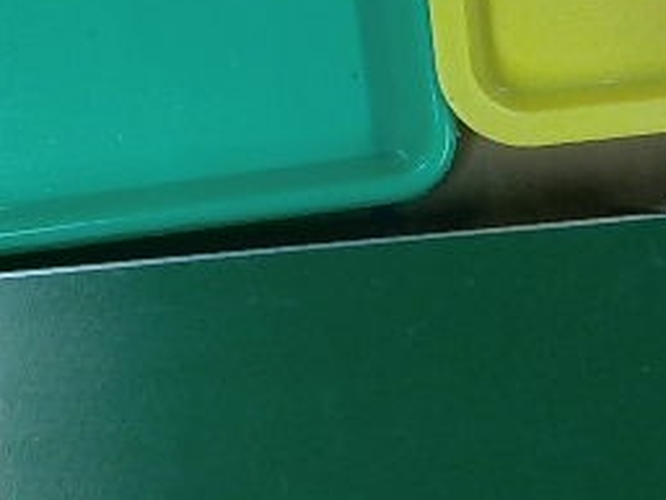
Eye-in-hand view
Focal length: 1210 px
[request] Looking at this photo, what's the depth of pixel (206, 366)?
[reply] About 453 millimetres.
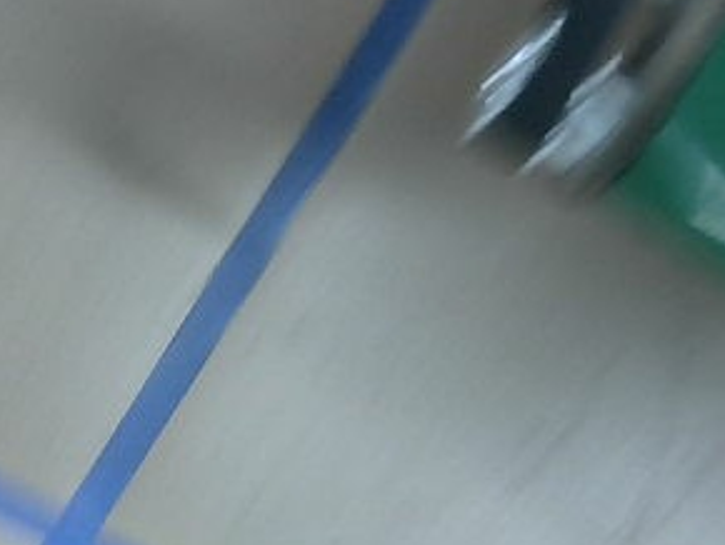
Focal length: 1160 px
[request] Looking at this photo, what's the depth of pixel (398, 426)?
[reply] About 300 millimetres.
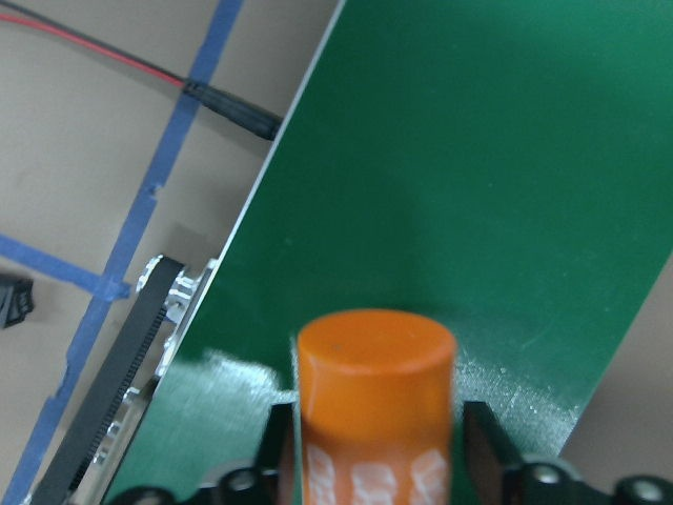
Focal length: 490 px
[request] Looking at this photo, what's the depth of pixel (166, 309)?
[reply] About 198 millimetres.
